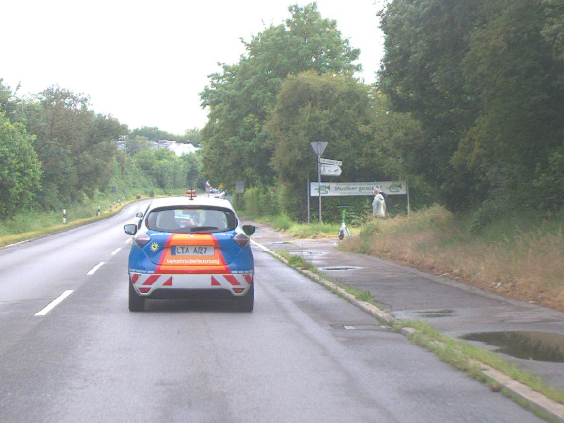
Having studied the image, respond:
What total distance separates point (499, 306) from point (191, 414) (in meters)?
10.9

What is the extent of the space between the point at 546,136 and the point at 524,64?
1.81 meters

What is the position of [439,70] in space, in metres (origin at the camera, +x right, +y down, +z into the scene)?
(3.45, -3.09, 36.73)

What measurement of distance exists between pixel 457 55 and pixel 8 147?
50364 millimetres

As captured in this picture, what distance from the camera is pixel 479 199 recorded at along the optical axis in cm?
3795

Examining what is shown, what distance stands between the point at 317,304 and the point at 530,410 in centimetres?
1142

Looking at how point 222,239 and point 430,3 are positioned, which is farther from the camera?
point 430,3

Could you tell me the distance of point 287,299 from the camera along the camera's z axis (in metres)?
24.7

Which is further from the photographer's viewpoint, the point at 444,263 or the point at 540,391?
the point at 444,263

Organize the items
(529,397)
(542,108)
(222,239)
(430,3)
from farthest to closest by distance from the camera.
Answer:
(430,3) → (542,108) → (222,239) → (529,397)

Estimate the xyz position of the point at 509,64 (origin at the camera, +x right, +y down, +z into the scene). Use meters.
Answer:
(3.67, -2.36, 27.05)

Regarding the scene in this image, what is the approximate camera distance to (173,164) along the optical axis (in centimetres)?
2117

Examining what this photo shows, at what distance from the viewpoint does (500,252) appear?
93.7 feet

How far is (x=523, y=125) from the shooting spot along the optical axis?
94.7 ft

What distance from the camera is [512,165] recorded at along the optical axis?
3263 centimetres

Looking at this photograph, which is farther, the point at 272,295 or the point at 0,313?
the point at 272,295

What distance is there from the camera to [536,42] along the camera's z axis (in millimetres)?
27423

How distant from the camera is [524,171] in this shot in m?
32.3

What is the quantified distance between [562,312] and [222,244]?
14.3 ft

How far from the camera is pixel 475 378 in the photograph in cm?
1406

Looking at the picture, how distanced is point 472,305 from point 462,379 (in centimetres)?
817

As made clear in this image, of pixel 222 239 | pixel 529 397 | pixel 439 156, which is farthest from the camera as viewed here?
pixel 439 156

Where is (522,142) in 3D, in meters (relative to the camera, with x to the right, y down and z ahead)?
(4.06, -1.16, 28.27)
